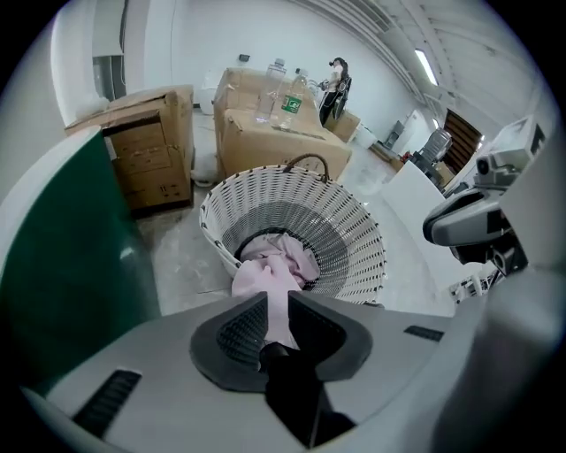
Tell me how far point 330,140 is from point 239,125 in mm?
396

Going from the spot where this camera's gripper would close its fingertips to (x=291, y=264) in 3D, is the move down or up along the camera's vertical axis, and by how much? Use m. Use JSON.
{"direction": "down", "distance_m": 0.094}

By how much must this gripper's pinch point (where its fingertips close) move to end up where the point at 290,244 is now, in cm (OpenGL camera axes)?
(3.9, -2.2, -43.5)

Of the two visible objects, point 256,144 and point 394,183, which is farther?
point 394,183

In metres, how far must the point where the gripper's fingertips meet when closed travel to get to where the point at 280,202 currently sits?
0.35

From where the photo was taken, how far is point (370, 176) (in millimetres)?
1687

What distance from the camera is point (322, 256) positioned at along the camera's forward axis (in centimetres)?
52.6

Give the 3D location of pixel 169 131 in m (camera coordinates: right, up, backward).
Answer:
(-0.358, 0.311, -0.303)

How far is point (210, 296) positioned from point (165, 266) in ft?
0.76

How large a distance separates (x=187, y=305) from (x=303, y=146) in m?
0.72

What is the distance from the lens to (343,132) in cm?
236.3

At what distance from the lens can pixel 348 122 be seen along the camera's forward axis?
2.19 meters

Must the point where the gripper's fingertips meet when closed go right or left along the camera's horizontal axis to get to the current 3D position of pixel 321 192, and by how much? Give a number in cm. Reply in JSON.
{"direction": "right", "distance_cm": 12.7}

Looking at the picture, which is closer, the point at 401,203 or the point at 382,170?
the point at 401,203

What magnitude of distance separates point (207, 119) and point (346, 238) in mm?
2284

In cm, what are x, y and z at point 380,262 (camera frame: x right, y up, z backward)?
(24.9, -8.8, -27.5)

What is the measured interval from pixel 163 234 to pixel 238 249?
0.40 meters

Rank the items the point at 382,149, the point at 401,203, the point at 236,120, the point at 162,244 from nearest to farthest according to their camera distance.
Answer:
the point at 236,120
the point at 162,244
the point at 401,203
the point at 382,149

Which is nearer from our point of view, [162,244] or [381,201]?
[162,244]

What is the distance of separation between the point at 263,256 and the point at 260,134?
417 mm

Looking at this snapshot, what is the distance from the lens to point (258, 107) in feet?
1.24

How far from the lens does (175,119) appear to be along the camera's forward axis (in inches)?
11.44

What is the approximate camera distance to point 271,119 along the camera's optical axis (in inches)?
16.78

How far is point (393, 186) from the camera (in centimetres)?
124.1

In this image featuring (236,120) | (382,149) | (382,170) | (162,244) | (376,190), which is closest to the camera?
(236,120)

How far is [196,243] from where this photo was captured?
537mm

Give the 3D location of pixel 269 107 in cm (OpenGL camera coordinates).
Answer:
(-3.5, 42.4, -38.1)
